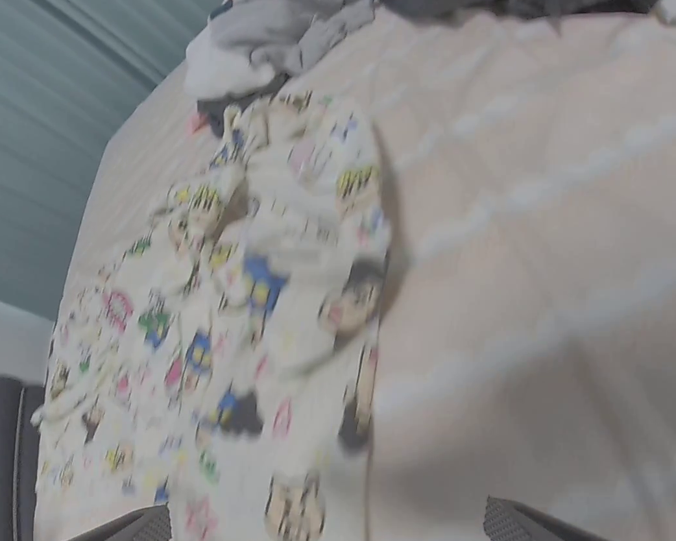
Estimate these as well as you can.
Question: What's the distance to the spot at (167, 216) from the camera position?
Answer: 13.7 inches

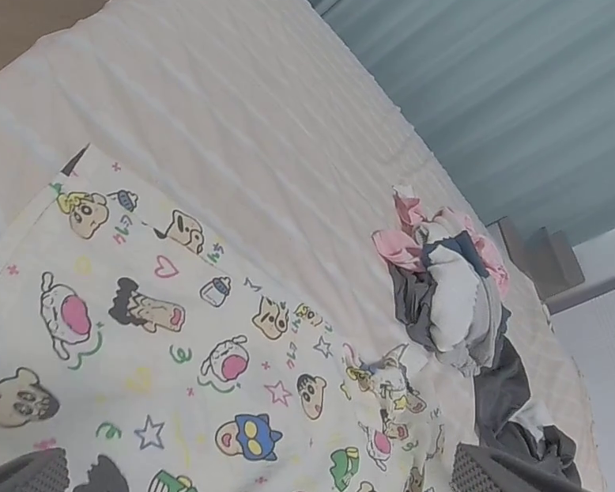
Question: What's the distance to the spot at (172, 17) from the camera position?
Answer: 20.5 inches

